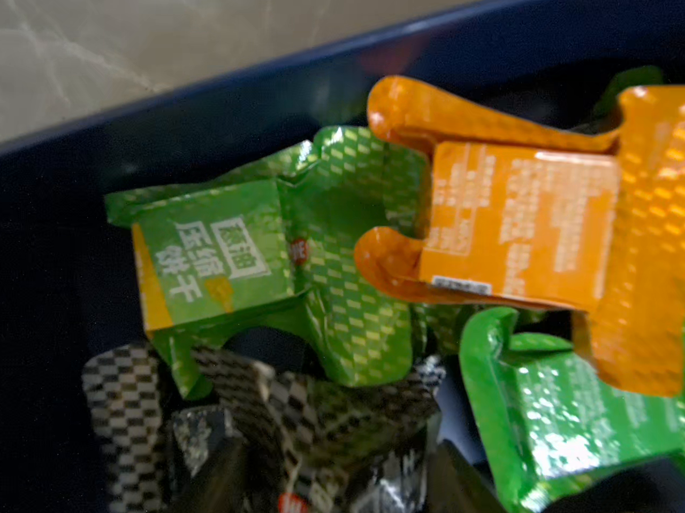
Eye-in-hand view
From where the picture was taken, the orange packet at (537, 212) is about eighty-three millimetres away.
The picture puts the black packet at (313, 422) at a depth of eighty millimetres.
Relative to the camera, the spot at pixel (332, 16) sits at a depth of one hundred nineteen millimetres.
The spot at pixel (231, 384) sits eighty-nine millimetres from the camera.
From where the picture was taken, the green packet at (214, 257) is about ninety-three millimetres away.
